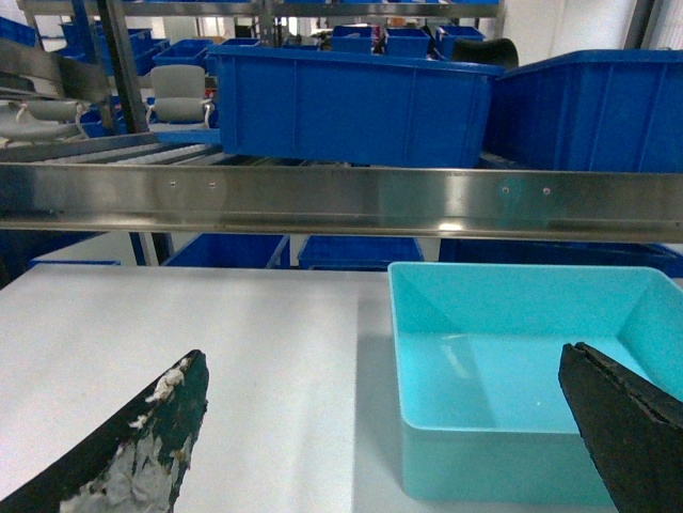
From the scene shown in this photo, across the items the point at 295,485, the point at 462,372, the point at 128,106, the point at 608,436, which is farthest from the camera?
the point at 128,106

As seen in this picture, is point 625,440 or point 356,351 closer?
point 625,440

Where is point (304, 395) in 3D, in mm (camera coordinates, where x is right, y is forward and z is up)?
(-50, 461, -139)

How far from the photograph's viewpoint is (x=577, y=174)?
58.5cm

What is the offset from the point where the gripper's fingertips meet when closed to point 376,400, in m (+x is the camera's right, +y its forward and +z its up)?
(0.018, 0.356, -0.119)

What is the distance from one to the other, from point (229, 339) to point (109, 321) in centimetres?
18.1

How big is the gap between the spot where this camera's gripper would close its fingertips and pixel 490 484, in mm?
296

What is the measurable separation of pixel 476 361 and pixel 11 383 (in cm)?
52.9

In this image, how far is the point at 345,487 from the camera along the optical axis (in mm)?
367

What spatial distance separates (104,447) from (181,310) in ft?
1.888

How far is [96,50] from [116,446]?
5.150ft

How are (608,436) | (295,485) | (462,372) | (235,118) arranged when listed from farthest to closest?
(235,118), (462,372), (295,485), (608,436)

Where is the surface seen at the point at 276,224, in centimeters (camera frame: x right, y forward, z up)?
(-10.8, 62.3, 6.0)

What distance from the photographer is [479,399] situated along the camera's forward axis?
1.494 feet

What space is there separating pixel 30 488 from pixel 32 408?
1.621ft

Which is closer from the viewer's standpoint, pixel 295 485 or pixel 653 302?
pixel 295 485

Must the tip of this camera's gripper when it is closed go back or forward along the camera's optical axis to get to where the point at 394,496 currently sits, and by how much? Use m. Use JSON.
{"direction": "forward", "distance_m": 0.260}

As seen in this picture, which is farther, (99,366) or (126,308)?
(126,308)

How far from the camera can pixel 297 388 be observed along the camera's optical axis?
1.545ft

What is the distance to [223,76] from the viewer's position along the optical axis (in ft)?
2.239

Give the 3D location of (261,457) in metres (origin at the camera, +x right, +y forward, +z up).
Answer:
(-0.082, 0.393, -0.176)

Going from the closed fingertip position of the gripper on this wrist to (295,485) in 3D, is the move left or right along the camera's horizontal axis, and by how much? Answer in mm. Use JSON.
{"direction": "left", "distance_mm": 57}

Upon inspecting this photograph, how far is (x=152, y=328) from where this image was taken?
0.571 metres

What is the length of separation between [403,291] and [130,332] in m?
0.359

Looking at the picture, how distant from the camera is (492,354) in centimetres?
51.7

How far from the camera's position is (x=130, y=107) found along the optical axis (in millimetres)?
1330

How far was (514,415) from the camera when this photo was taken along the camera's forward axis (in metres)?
0.437
